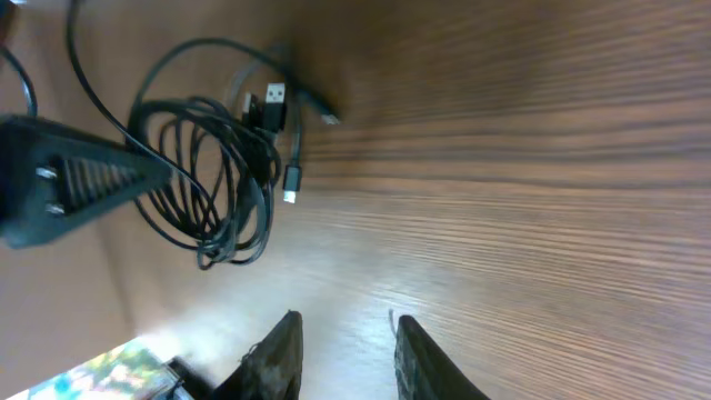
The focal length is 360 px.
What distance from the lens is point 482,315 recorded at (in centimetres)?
17.7

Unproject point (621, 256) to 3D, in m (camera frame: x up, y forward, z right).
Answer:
(-0.021, 0.129, 0.097)

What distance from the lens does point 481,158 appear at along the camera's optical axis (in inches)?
6.14

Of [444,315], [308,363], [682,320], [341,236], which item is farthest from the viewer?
[308,363]

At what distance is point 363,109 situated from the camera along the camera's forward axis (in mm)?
195

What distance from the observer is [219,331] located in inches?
17.98

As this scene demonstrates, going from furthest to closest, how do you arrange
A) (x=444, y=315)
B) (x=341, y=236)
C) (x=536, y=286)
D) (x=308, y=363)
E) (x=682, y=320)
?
(x=308, y=363), (x=341, y=236), (x=444, y=315), (x=536, y=286), (x=682, y=320)

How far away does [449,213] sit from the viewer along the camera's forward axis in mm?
175

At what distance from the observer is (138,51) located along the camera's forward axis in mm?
398

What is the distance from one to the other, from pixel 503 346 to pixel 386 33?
0.161 m

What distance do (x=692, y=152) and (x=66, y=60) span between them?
0.863 meters

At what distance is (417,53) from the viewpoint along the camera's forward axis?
16.4 centimetres

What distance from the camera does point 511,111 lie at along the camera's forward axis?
0.467ft

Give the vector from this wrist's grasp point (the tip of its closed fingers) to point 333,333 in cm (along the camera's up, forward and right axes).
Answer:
(-6.8, 17.9, -1.4)

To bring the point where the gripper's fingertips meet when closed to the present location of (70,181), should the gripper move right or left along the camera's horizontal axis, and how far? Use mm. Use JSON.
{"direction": "left", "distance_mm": 156}

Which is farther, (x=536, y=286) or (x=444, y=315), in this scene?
(x=444, y=315)

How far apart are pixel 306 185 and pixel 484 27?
148 millimetres

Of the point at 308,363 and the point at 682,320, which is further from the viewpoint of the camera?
the point at 308,363

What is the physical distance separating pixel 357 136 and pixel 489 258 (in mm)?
95

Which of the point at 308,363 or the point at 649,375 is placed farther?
the point at 308,363

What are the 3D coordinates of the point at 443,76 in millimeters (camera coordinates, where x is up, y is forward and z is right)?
(54, 158, 40)

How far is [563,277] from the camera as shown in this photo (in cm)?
14.5

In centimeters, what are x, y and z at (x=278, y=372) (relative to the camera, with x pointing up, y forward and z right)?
(-3.3, 6.8, -1.4)

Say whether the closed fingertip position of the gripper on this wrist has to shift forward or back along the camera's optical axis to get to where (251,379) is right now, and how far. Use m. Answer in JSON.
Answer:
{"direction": "back", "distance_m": 0.035}

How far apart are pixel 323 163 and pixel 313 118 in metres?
0.029

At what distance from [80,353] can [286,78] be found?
0.980 meters

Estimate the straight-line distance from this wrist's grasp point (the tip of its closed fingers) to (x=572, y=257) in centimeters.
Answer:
9.9
